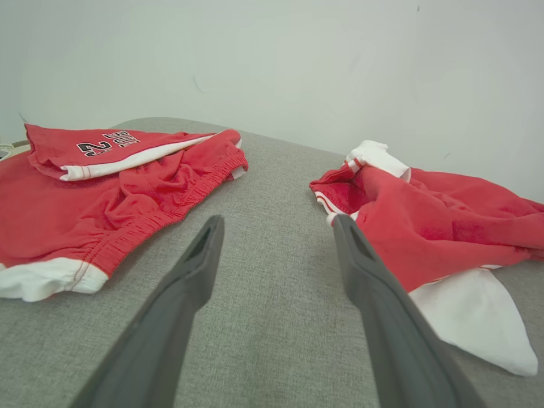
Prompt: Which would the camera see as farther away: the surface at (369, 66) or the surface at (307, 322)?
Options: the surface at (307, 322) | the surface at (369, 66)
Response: the surface at (369, 66)

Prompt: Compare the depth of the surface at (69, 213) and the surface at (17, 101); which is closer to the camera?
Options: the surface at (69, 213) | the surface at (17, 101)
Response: the surface at (69, 213)

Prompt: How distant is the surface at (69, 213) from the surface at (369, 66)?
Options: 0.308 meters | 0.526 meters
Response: 0.526 meters

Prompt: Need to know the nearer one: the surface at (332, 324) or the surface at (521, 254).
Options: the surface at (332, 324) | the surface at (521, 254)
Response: the surface at (332, 324)

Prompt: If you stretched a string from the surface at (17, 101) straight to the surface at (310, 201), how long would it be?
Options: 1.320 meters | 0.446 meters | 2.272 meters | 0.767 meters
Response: 0.767 meters

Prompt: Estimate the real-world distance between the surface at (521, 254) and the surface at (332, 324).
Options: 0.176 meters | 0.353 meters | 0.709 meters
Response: 0.176 meters

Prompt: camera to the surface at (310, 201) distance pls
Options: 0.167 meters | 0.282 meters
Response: 0.282 meters

